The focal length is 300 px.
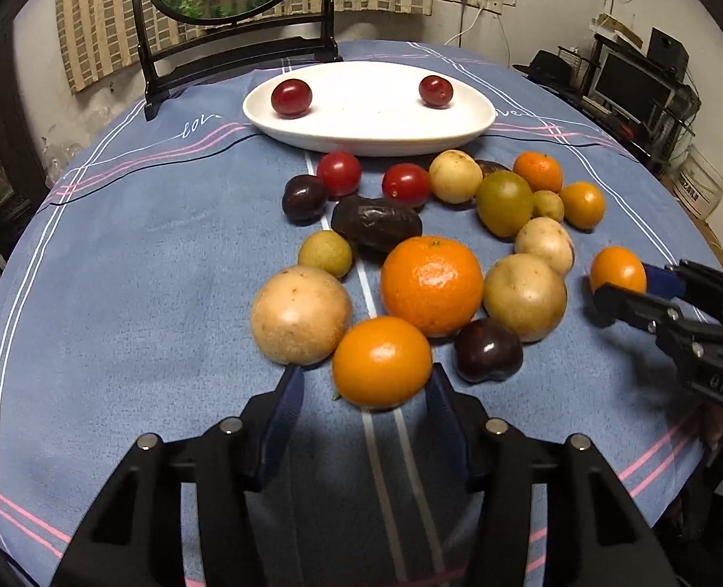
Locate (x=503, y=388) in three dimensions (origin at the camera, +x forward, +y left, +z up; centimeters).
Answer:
(12.1, -6.5, -4.4)

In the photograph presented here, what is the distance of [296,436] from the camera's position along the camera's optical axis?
0.109 metres

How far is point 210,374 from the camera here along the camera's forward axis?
0.122m

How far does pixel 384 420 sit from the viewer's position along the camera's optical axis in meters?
0.114

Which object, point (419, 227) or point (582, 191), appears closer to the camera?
point (419, 227)

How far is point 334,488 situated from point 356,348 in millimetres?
57

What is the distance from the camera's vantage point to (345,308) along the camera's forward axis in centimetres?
12.2

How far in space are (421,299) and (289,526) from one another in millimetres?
104

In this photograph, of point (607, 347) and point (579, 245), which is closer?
point (607, 347)

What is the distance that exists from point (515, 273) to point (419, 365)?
65 millimetres

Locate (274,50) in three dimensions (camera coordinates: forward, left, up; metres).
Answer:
(0.390, 0.160, 0.444)

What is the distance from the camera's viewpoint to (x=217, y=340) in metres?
0.132

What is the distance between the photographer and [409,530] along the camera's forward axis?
0.084 meters

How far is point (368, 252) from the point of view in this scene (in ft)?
0.543

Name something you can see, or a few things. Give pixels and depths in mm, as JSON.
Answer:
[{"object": "larger dimpled orange", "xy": [432, 285], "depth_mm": 111}, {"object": "smooth orange", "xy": [382, 361], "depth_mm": 100}, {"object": "dark plum", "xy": [488, 348], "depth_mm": 111}, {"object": "pale round fruit", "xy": [300, 315], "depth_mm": 111}, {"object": "white oval plate", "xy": [369, 127], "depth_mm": 248}]

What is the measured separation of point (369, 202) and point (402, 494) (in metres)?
0.130

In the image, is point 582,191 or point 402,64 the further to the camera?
point 402,64

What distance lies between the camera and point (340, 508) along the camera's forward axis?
3.57 inches
